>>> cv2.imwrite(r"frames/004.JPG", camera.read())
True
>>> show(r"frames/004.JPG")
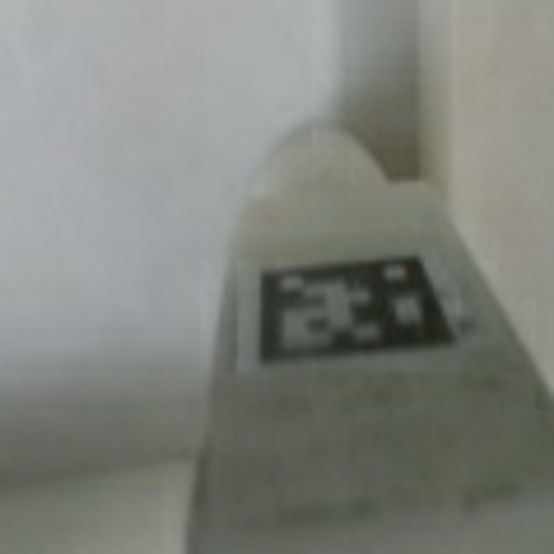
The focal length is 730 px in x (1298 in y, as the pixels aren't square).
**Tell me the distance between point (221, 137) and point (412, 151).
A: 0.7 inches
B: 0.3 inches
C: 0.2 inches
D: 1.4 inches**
D: 1.4 inches

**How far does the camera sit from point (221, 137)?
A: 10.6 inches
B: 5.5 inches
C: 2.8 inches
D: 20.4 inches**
B: 5.5 inches

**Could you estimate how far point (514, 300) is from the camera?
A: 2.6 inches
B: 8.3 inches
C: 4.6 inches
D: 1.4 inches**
C: 4.6 inches

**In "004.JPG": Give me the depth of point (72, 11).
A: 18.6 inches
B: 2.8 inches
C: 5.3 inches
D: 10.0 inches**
C: 5.3 inches

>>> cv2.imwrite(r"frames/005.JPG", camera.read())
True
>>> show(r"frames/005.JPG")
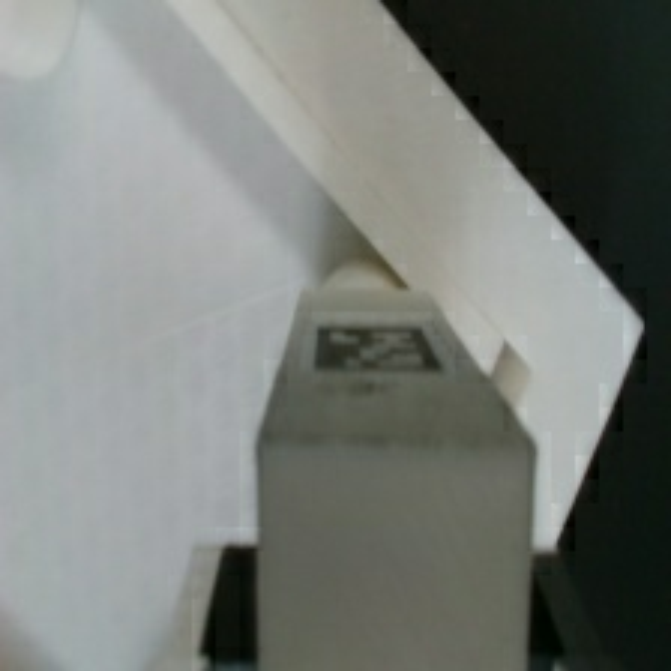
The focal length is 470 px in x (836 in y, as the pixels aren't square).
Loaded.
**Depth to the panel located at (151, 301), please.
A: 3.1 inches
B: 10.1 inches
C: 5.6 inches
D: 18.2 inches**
C: 5.6 inches

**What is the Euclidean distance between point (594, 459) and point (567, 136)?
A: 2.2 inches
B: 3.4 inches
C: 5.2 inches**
A: 2.2 inches

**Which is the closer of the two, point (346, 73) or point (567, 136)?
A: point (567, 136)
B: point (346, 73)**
B: point (346, 73)

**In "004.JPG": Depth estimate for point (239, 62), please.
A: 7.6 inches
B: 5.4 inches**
B: 5.4 inches

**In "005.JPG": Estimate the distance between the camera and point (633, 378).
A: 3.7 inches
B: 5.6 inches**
B: 5.6 inches

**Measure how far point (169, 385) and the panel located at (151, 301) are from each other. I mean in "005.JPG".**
0.6 inches

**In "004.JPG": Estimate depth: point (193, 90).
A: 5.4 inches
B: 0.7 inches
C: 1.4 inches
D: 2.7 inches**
A: 5.4 inches

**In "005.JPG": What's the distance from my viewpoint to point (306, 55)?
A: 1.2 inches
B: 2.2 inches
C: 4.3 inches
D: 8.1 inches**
C: 4.3 inches

